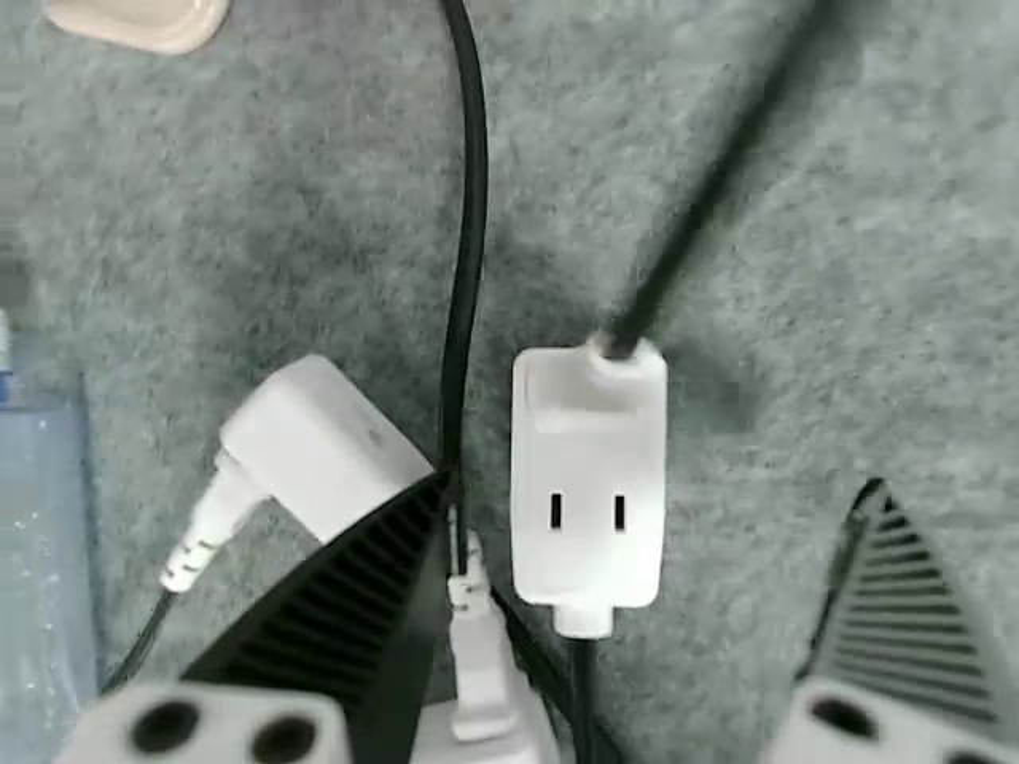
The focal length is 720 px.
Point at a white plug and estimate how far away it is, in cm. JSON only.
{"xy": [589, 413], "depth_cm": 12.4}
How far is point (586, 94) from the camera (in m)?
0.153
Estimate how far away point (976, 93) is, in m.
0.129
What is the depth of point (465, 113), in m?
0.159
